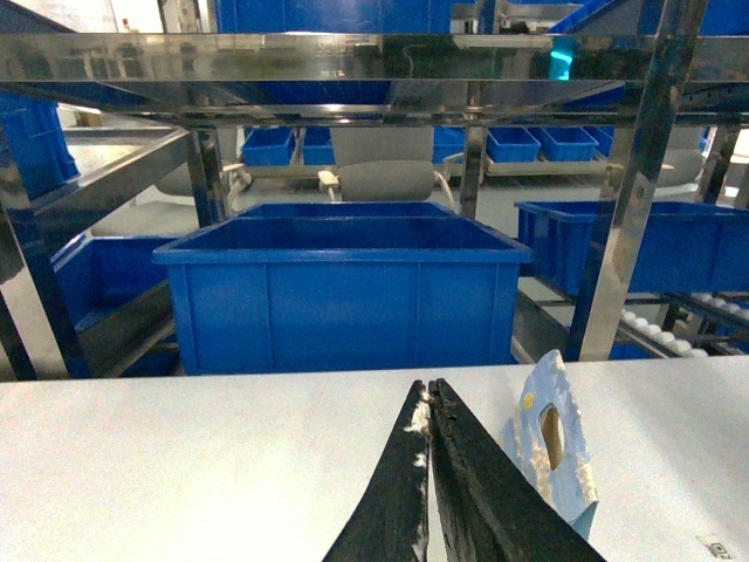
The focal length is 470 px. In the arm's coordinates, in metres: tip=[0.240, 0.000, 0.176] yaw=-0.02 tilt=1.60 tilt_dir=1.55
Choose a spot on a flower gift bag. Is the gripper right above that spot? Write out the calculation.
Flower gift bag: at (549, 450)
Going straight down, the gripper lands: below the image
Offset right in the image ≈ 0.093 m
Offset up in the image ≈ 0.136 m
Image right, in the arm's axes = (cos(yaw), sin(yaw)) = (cos(-0.02), sin(-0.02)) = (1.000, -0.020)
Image up, in the arm's axes = (-sin(yaw), cos(yaw)) = (0.020, 1.000)
Move = offset right × image right + offset up × image up = 0.093 × (1.000, -0.020) + 0.136 × (0.020, 1.000) = (0.096, 0.134) m
Target = tip + move = (0.240, 0.000) + (0.096, 0.134) = (0.336, 0.134) m
Distance to move = √(0.096² + 0.134²) = 0.165 m
Lined up (within 0.02 m)? 0.165 ≥ 0.02, so no
